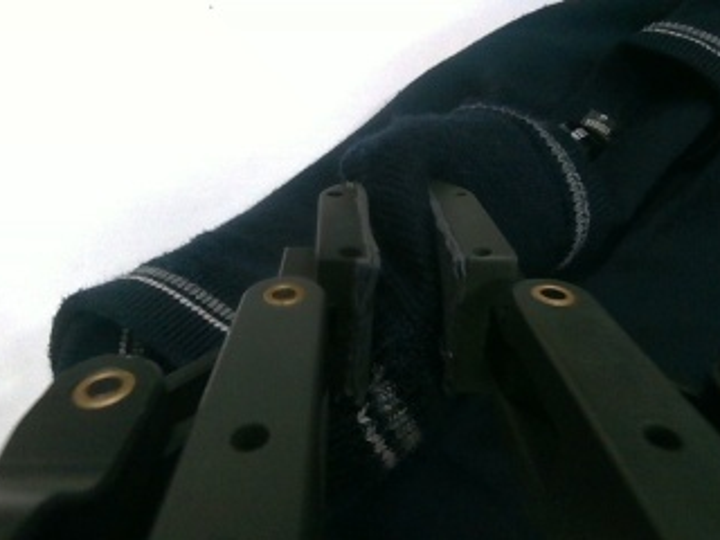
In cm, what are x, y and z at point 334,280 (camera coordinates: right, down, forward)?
(-0.5, 0.2, 8.9)

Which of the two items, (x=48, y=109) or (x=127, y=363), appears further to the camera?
(x=48, y=109)

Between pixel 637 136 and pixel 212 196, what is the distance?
179 mm

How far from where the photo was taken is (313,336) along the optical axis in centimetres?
7.1

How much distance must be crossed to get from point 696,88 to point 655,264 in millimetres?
80

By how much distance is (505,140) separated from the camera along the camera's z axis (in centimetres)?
15.3

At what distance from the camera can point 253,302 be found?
0.079 meters

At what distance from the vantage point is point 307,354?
0.222 feet

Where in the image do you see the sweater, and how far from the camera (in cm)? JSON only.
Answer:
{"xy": [410, 226], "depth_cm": 10.8}

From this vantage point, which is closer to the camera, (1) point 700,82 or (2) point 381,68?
(1) point 700,82

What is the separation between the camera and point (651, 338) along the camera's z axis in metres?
0.181

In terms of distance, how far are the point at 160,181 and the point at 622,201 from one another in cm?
19.1

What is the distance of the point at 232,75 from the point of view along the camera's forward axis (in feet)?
0.837

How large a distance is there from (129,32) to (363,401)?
0.261 metres

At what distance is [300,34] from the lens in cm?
27.8

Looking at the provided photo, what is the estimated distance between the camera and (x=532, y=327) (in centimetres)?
7.3

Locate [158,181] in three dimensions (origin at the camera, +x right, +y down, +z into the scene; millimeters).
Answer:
(-91, -40, 217)

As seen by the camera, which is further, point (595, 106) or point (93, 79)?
point (93, 79)
